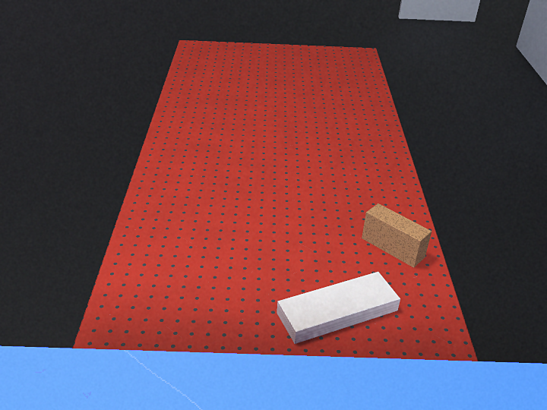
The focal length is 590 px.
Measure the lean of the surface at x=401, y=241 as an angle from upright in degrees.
About 0°.
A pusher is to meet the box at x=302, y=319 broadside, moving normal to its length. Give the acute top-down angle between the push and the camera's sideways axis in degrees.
About 65°.
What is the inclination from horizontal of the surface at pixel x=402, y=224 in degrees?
About 0°.
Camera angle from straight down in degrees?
About 53°.
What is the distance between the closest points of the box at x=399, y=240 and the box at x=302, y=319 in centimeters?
About 7.4 cm.
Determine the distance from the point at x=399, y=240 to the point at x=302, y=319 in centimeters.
About 23.3 cm.
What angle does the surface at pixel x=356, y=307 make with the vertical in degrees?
About 89°.
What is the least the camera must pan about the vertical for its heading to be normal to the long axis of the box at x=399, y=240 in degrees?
About 42°.
